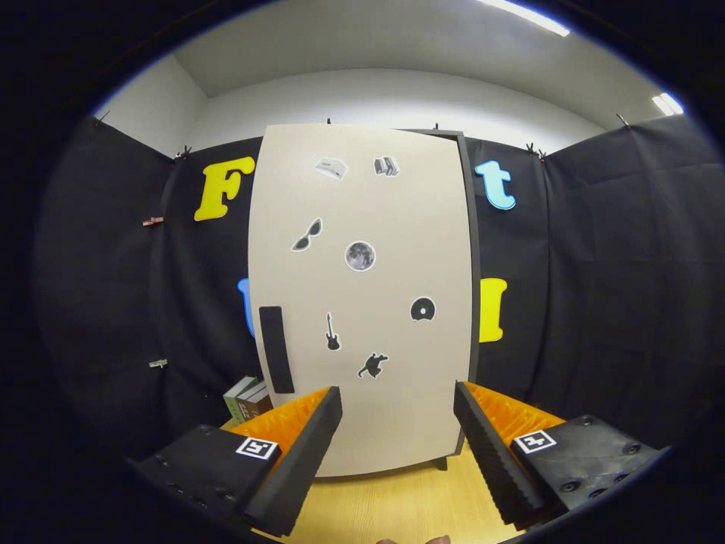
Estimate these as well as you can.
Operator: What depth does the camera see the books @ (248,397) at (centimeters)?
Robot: 51.8 cm
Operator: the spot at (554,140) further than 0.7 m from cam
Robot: yes
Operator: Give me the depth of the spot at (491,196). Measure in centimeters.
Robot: 106.9 cm
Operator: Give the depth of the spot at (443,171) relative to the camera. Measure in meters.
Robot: 0.412 m
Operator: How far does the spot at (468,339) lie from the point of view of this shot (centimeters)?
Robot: 40.2 cm
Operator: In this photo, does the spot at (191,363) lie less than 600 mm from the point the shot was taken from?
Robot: no
